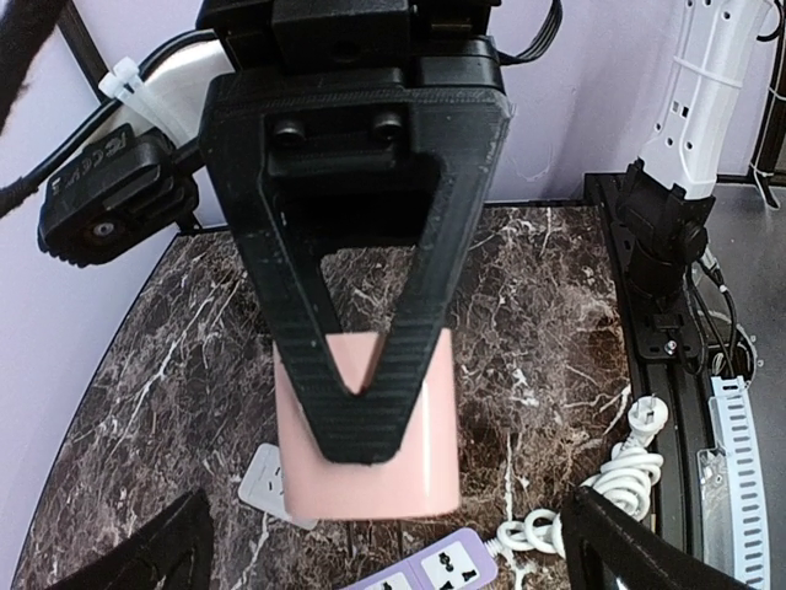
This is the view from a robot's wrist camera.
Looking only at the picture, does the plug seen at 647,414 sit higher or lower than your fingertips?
Higher.
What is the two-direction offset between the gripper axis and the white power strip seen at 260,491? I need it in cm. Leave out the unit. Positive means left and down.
[10.4, 18.7]
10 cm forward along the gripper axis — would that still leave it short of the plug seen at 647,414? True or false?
True.
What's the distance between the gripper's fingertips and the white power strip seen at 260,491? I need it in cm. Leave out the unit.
26.6
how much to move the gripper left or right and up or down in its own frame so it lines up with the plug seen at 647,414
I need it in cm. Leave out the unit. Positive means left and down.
[-20.8, 11.4]
